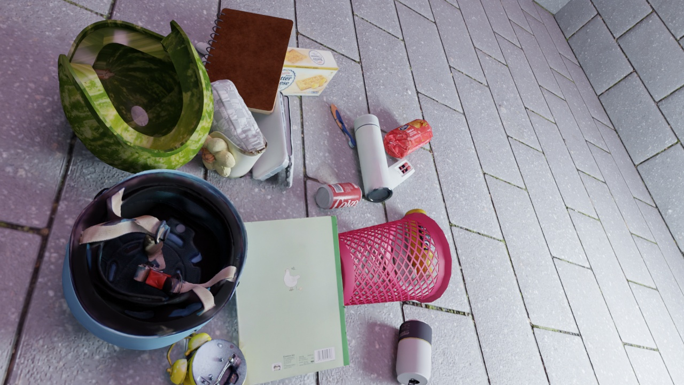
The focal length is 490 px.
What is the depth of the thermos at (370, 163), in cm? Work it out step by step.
Edge pixels: (366, 114), (379, 202)
Actual size across the line of sight ~ 21.7 cm
Size in the image = sqrt((379 - 366)**2 + (202 - 114)**2) = 89 px
Distance from the camera = focal length * actual size / size in the image = 490 * 21.7 / 89 = 119.5 cm
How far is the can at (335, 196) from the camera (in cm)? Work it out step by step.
Edge pixels: (314, 198), (361, 193)
Actual size across the line of sight ~ 10.2 cm
Size in the image = sqrt((361 - 314)**2 + (198 - 193)**2) = 47 px
Distance from the camera = focal length * actual size / size in the image = 490 * 10.2 / 47 = 106.3 cm
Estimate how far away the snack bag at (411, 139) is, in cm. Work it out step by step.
Edge pixels: (385, 150), (429, 124)
Actual size across the line of sight ~ 13.8 cm
Size in the image = sqrt((429 - 385)**2 + (150 - 124)**2) = 51 px
Distance from the camera = focal length * actual size / size in the image = 490 * 13.8 / 51 = 132.6 cm
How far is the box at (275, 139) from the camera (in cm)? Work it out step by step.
Edge pixels: (287, 96), (285, 185)
Actual size across the line of sight ~ 18.8 cm
Size in the image = sqrt((287 - 285)**2 + (185 - 96)**2) = 89 px
Distance from the camera = focal length * actual size / size in the image = 490 * 18.8 / 89 = 103.5 cm
